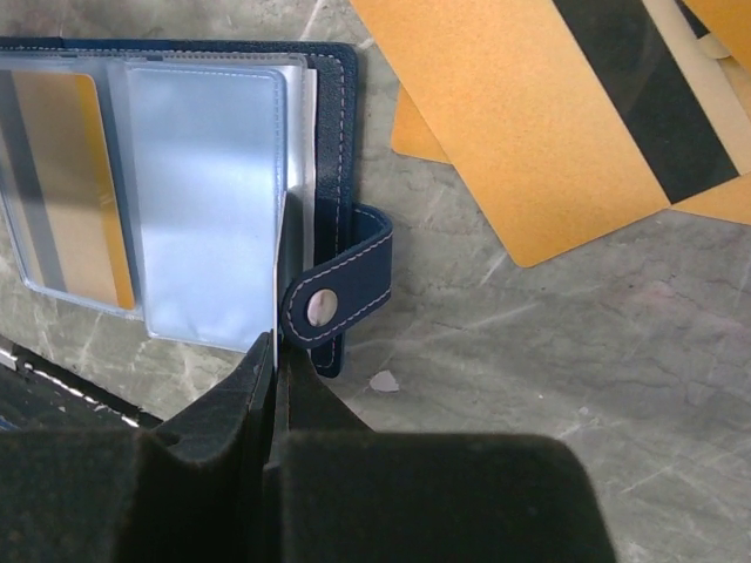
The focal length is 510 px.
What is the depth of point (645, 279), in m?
0.123
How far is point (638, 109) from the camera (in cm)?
10.8
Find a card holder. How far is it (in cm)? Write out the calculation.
Position in the image: (251, 241)
Opposite edges: (167, 337), (173, 41)
Apparent span = √((173 − 167)² + (337 − 41)²) = 296 px
Physical span ≈ 10.4 cm
Distance from the camera = focal length × physical span / apparent span = 510 × 10.4 / 296 = 17.9 cm
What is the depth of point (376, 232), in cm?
14.3
